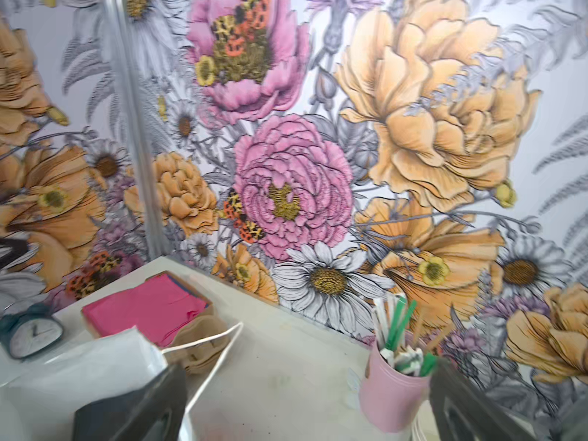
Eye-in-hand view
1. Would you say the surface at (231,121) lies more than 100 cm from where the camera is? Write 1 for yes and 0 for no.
0
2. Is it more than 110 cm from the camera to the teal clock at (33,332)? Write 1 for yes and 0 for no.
0
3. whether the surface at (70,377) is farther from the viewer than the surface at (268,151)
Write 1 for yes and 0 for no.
0
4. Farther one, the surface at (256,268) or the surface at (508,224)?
surface at (256,268)
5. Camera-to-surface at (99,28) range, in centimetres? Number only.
65.2
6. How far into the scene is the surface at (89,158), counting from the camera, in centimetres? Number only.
69.2
